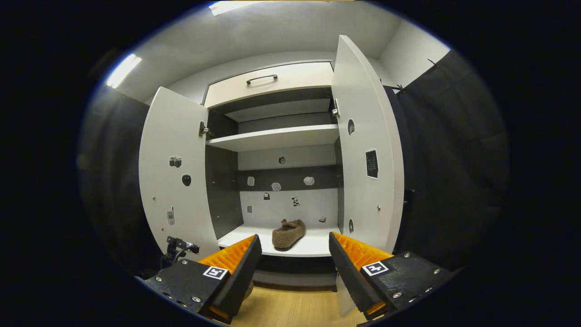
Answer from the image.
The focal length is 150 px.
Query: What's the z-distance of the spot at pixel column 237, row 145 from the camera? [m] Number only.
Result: 0.583
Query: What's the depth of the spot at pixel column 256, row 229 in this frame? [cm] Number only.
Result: 65.3
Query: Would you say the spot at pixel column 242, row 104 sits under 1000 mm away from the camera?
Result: yes
